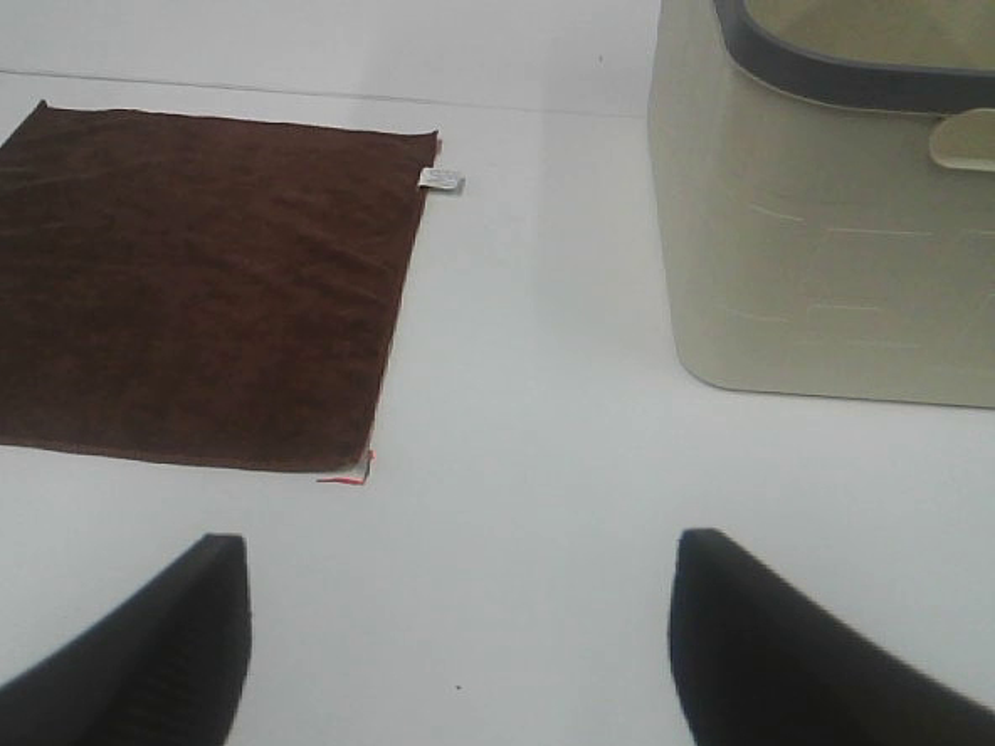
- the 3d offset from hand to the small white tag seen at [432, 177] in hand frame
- left: 0.6 centimeters; up: 0.9 centimeters; forward: 36.5 centimeters
